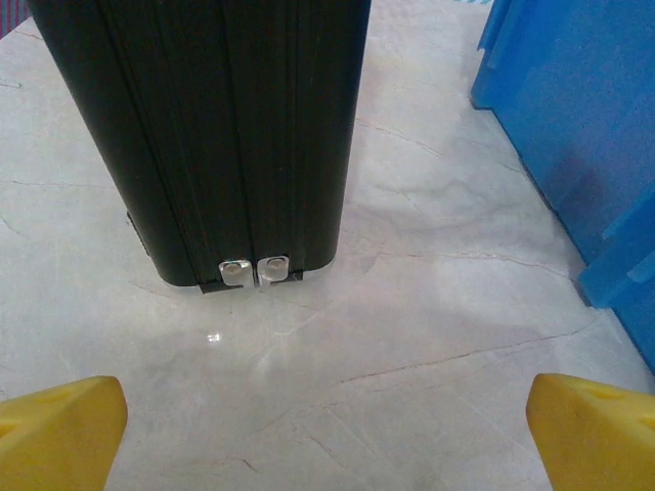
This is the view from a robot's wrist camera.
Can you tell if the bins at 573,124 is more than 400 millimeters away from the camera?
no
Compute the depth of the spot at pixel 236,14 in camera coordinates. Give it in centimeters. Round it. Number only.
7
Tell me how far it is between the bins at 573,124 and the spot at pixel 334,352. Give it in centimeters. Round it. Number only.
14
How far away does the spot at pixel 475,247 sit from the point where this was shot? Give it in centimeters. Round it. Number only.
18
